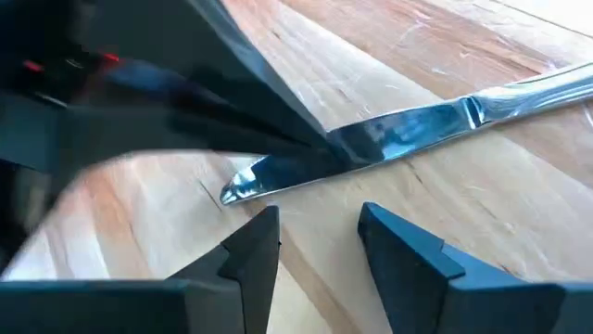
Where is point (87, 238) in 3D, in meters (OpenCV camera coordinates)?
(-0.127, 0.043, 0.182)

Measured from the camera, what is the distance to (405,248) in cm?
7.4

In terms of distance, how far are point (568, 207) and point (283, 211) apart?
0.296ft

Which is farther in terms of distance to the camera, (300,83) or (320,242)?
(300,83)

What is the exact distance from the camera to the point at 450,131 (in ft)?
0.33

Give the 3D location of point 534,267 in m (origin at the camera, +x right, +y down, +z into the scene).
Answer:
(0.066, 0.027, 0.083)

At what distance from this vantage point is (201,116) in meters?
0.09

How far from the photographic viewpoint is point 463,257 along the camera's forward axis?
0.222 ft

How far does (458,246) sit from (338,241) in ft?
0.13

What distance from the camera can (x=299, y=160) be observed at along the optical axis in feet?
0.40

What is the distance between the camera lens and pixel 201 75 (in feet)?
0.26

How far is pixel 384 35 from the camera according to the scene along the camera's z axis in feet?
0.40

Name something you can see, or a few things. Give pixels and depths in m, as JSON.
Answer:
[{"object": "knife", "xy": [417, 125], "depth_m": 0.106}]

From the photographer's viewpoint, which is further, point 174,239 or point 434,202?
point 174,239

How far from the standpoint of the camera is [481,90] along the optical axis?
9.9 cm

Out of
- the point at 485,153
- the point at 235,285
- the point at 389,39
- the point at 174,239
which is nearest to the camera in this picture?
the point at 235,285

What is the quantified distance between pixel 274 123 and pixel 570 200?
86 mm
